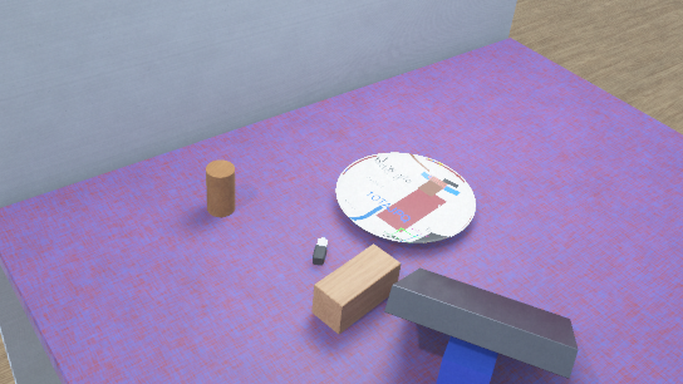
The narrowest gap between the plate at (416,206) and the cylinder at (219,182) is 13.1 centimeters.
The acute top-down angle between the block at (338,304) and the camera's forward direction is 40°.
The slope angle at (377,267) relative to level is 0°.
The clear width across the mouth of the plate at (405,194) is 18.2 centimeters.
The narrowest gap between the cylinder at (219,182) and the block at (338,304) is 18.6 centimeters.
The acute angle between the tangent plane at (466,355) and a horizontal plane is 0°.
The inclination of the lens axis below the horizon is 39°.
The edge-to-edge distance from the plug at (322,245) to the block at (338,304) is 4.3 centimeters.
